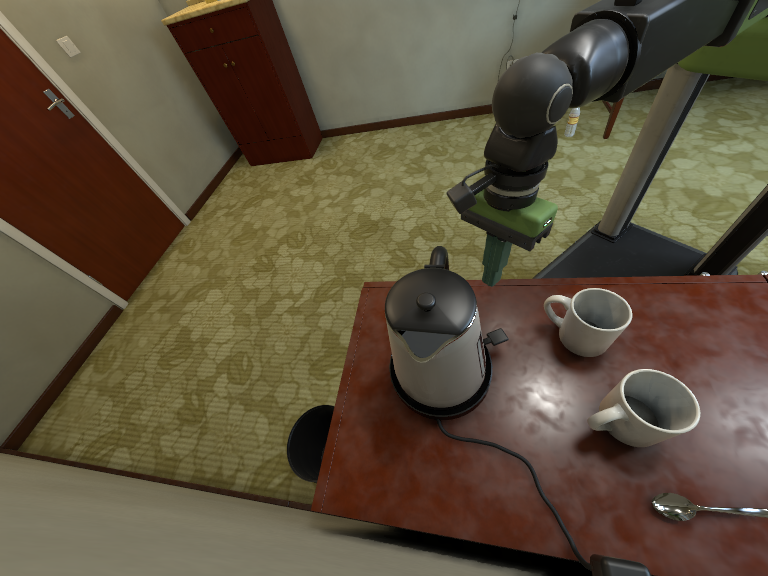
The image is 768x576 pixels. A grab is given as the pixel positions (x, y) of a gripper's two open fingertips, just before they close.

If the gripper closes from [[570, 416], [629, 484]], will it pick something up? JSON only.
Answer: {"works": false, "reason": "misses"}

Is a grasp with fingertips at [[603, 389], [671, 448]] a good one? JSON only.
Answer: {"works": true}

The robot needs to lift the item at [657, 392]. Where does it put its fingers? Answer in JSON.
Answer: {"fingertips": [[605, 389], [682, 442]]}

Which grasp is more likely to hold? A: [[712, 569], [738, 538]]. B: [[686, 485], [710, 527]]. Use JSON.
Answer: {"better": "B", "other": "misses"}

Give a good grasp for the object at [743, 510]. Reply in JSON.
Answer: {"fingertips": [[699, 496], [712, 521]]}

